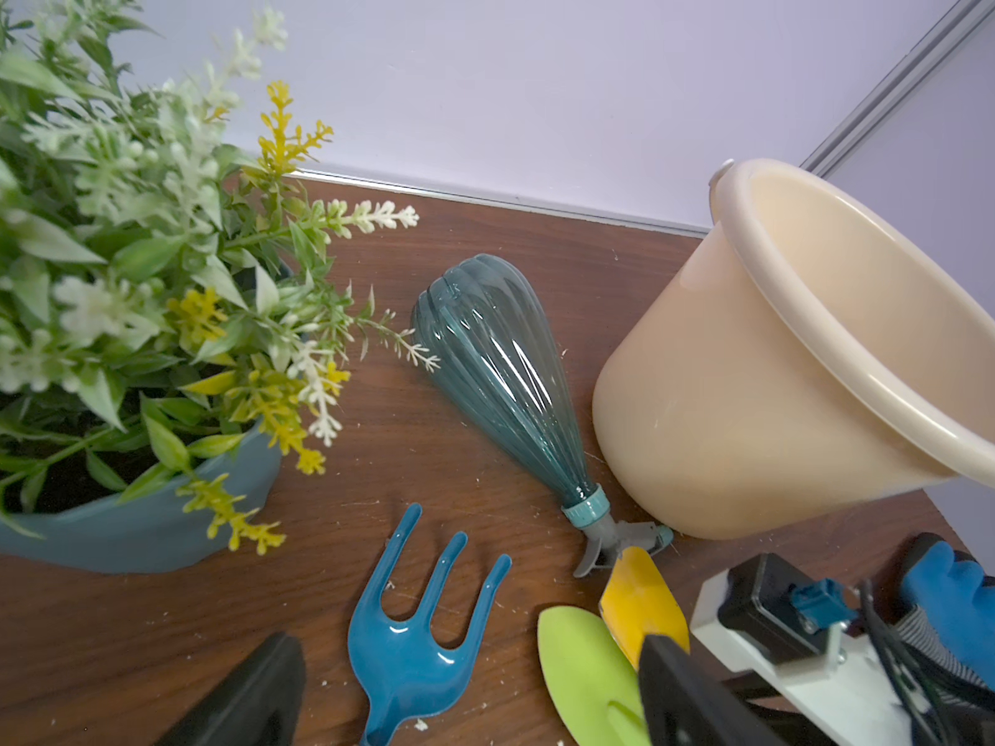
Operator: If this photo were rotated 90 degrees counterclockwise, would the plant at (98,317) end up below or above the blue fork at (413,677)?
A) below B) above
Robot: A) below
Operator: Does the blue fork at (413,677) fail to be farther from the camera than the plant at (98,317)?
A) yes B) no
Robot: B) no
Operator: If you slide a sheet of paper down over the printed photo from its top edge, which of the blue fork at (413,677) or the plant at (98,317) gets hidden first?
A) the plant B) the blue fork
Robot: A) the plant
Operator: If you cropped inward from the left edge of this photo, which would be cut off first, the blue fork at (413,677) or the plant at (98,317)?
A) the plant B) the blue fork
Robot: A) the plant
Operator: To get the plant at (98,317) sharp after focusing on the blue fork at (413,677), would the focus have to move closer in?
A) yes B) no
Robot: A) yes
